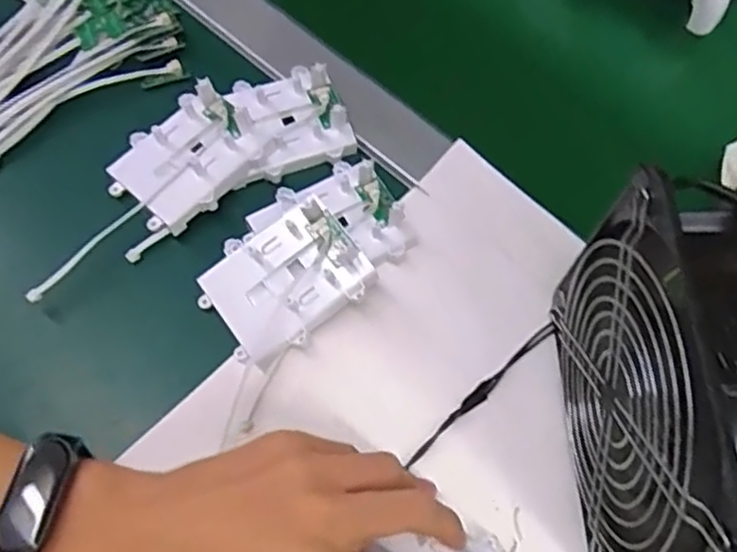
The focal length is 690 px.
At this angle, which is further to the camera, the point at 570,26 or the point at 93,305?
the point at 570,26

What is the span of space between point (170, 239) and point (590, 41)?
35.5cm

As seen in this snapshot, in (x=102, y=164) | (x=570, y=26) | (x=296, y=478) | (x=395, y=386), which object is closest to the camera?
(x=296, y=478)

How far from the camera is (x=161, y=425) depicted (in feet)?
1.168

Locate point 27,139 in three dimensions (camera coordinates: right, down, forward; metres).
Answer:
(-0.202, -0.081, 0.411)

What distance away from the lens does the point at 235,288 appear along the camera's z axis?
1.232 ft

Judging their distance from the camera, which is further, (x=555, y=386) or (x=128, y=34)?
(x=128, y=34)

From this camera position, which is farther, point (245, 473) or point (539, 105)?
point (539, 105)

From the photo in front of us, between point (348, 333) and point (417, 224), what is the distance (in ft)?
0.282

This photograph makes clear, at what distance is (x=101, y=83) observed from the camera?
43.0 cm

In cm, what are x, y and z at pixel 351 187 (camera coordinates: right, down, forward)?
(-1.0, -5.2, 40.5)

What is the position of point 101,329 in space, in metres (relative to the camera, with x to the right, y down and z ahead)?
(-0.149, 0.030, 0.388)

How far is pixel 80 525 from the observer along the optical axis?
0.270m

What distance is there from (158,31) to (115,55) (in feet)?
0.102

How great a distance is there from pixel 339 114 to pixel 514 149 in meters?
0.257

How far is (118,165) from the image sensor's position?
40.1cm

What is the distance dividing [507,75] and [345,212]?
0.256 meters

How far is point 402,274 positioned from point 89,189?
0.189 metres

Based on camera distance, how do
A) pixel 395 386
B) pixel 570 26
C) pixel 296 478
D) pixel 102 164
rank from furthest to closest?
pixel 570 26 > pixel 102 164 > pixel 395 386 > pixel 296 478

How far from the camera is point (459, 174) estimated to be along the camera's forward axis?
1.375ft

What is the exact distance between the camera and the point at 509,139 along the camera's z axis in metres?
0.618

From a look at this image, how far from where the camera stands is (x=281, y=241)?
374mm

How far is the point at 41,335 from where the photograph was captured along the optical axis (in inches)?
15.23
